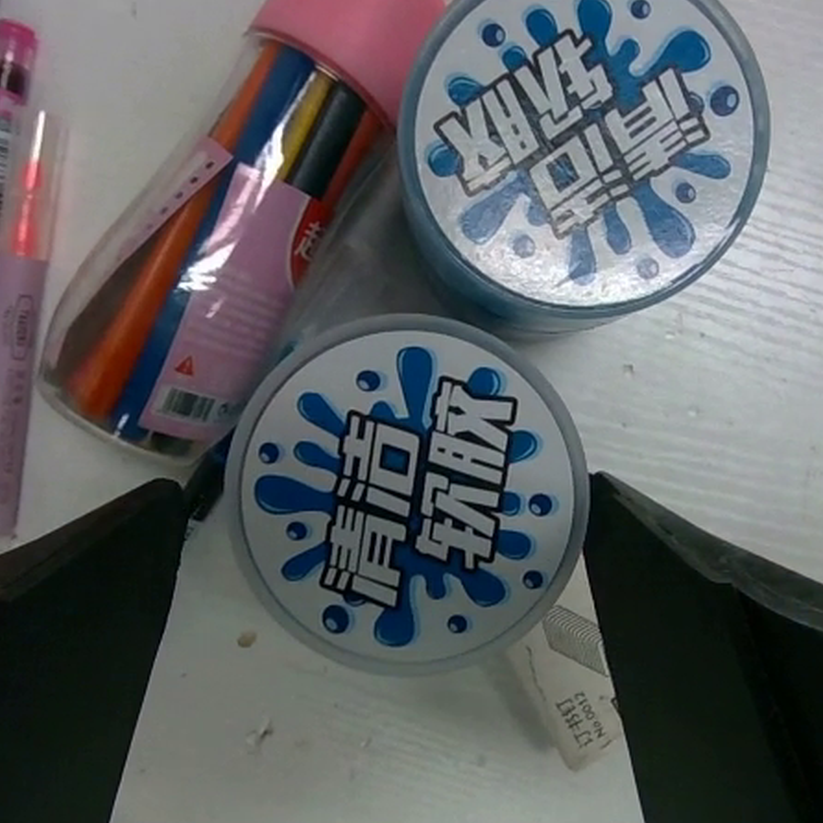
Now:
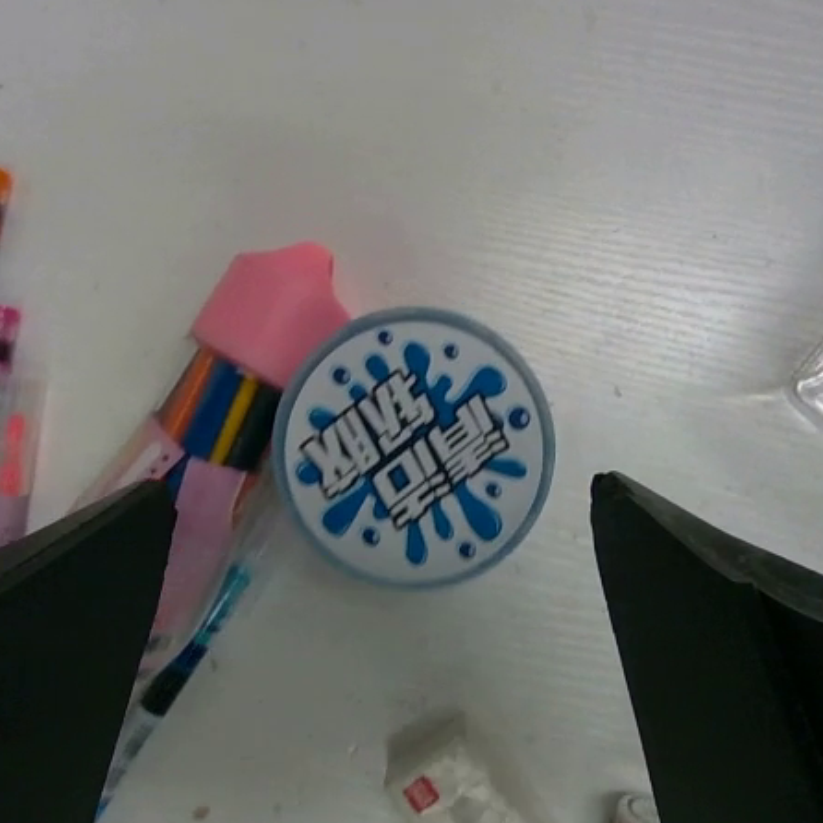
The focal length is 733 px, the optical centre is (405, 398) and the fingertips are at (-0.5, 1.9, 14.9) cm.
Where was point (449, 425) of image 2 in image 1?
[632, 107]
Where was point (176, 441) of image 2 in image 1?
[227, 149]
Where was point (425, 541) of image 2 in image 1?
[593, 255]
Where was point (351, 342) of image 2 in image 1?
out of view
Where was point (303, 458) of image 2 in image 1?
[439, 140]
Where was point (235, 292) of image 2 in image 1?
out of view
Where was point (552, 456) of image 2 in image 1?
[764, 154]
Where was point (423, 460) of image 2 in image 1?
[595, 150]
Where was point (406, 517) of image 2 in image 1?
[571, 223]
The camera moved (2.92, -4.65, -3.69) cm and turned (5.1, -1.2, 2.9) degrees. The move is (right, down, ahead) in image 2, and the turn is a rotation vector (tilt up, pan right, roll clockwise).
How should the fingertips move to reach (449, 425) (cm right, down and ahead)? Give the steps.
Match in image 1: (632, 107)
Lens distortion: small
Without the rotation = (632, 107) rotated by (-5.1, 1.2, -2.9) degrees = (628, 167)
Parallax in y = 167 - 425 = -258 px
Pixels from centre = 167 - 398 = -231 px
Depth = (focal length × move down - pixels from centre × move ahead) / parallax = (733 × (-4.65) - (-231) × (-3.69)) / (-258) = (-3408.45 - 852.39) / (-258) = -4260.84 / (-258) = 16.5 cm
Right of the camera = (x - centre x) × depth / focal length = (449 - 405) × 16.5 / 733 = 1.0 cm
Down from the camera = (y - centre y) × depth / focal length = (425 - 398) × 16.5 / 733 = 0.6 cm
Offset = (right, down, depth) - fingertips = (1.0, 0.6, 16.5) - (-0.5, 1.9, 14.9) = (1.5, -1.3, 1.6) cm
Between the fingers? no
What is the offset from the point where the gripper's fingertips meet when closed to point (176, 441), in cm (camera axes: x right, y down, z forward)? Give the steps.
Match in image 1: (227, 149)
Lens distortion: small
Without the rotation = (227, 149) rotated by (-5.1, 1.2, -2.9) degrees = (237, 229)
Parallax in y = 229 - 441 = -212 px
Pixels from centre = 229 - 398 = -169 px
Depth = (focal length × move down - pixels from centre × move ahead) / parallax = (733 × (-4.65) - (-169) × (-3.69)) / (-212) = (-3408.45 - 623.61) / (-212) = -4032.06 / (-212) = 19.0 cm
Right of the camera = (x - centre x) × depth / focal length = (176 - 405) × 19.0 / 733 = -5.9 cm
Down from the camera = (y - centre y) × depth / focal length = (441 - 398) × 19.0 / 733 = 1.1 cm
Offset = (right, down, depth) - fingertips = (-5.9, 1.1, 19.0) - (-0.5, 1.9, 14.9) = (-5.4, -0.8, 4.1) cm
Between the fingers? no
